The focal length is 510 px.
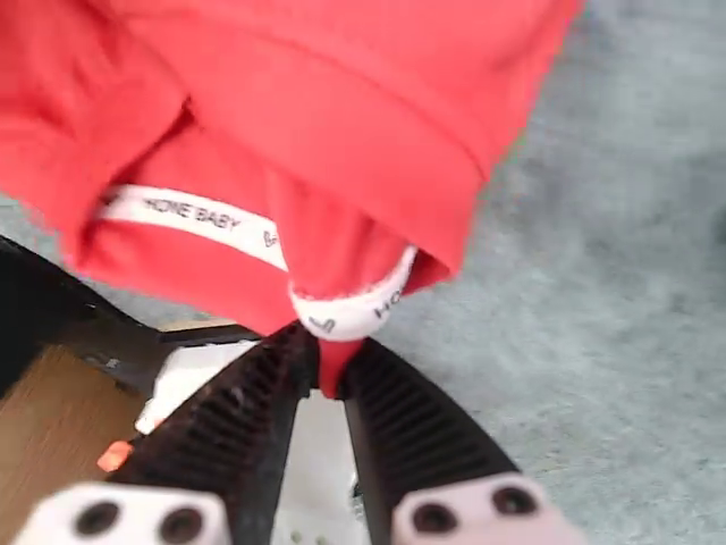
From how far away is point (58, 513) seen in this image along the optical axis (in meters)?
0.073

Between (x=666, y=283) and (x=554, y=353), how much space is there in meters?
0.049

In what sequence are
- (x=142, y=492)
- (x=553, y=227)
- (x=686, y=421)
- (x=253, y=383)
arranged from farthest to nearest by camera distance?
(x=686, y=421), (x=553, y=227), (x=253, y=383), (x=142, y=492)

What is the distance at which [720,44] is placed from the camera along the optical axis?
140 mm

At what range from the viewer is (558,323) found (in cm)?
20.2

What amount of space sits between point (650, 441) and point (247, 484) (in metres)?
0.224

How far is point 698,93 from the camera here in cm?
14.8

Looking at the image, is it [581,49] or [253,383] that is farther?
[581,49]

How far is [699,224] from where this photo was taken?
173mm

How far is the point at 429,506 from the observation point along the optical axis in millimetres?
76

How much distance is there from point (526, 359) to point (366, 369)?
120mm

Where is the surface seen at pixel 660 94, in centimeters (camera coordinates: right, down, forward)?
(8.8, -5.0, 14.9)

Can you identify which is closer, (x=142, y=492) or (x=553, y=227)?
(x=142, y=492)

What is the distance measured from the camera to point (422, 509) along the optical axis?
76mm

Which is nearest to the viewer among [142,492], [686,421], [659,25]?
[142,492]

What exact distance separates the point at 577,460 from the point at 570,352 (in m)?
0.075

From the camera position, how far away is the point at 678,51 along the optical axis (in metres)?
0.142

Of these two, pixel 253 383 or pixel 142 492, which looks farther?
pixel 253 383

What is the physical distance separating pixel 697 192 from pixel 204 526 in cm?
17.2

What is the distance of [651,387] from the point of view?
0.721 feet

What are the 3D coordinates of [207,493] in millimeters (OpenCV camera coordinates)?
(-23, 35, 80)

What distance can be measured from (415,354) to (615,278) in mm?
81

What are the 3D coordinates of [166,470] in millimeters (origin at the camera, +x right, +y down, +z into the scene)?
(-31, 33, 85)
